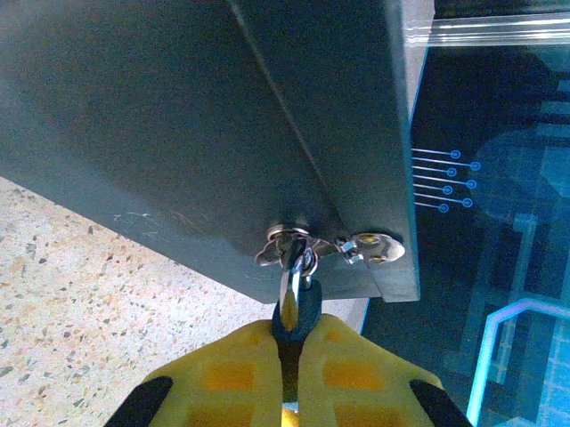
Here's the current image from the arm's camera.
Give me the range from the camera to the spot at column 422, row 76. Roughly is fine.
0.74 m
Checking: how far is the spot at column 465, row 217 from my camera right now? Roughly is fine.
0.66 m
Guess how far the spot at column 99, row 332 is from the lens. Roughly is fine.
0.14 m
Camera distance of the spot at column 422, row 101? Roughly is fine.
0.73 m
